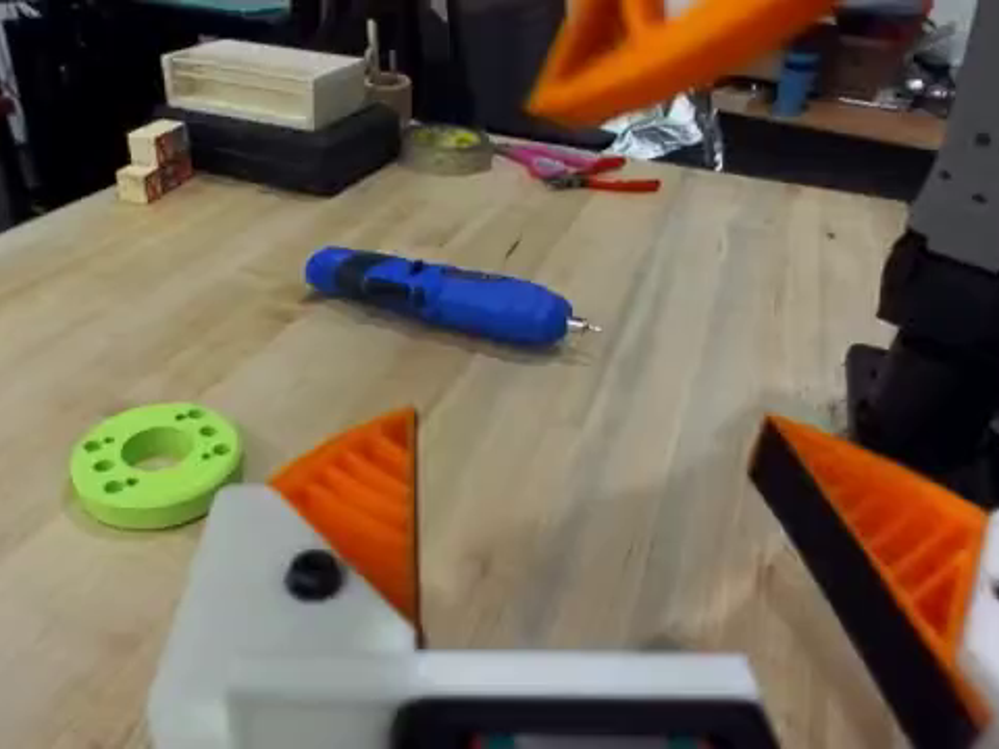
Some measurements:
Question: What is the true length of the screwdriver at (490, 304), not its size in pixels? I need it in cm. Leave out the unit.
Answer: 22.9

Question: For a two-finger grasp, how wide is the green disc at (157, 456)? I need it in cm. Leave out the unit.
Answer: 8.6

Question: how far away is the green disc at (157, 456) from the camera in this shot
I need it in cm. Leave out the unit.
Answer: 42.7

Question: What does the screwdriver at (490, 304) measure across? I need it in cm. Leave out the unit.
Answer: 4.2

